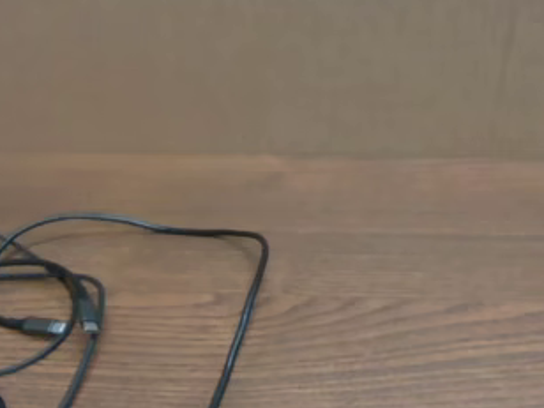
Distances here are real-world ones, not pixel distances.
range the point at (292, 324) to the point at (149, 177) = 26.8 centimeters
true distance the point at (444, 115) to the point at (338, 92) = 11.3 centimeters
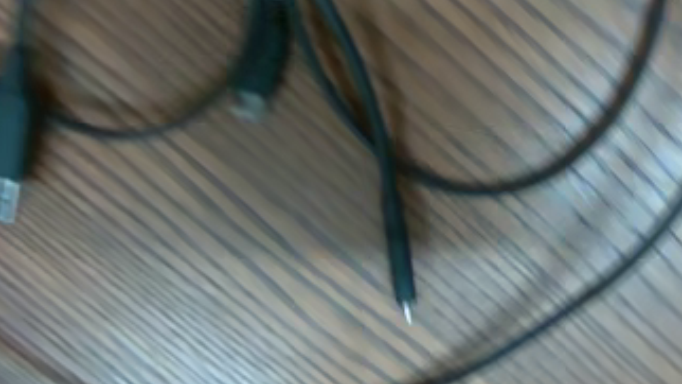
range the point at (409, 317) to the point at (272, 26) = 9.7 centimeters
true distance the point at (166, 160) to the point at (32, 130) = 3.8 centimeters
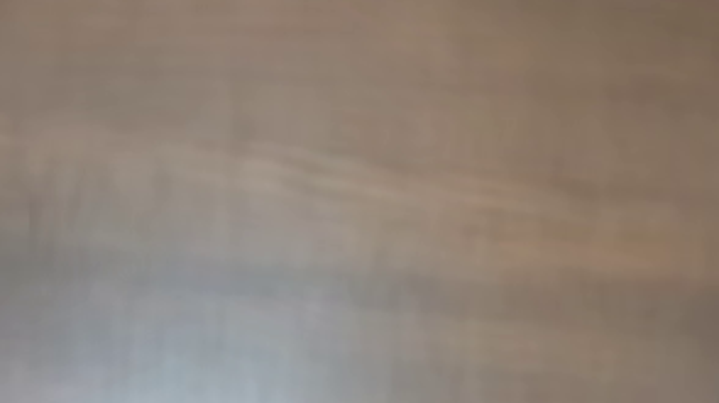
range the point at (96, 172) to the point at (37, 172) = 2.8 centimeters
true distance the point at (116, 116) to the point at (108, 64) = 3.5 centimeters
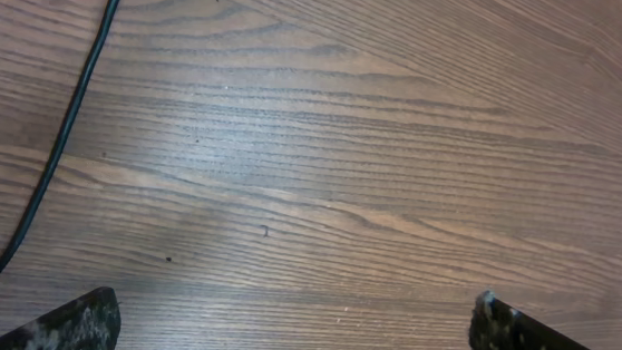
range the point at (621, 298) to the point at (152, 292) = 55.8 centimeters
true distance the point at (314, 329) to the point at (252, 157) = 14.5 centimeters
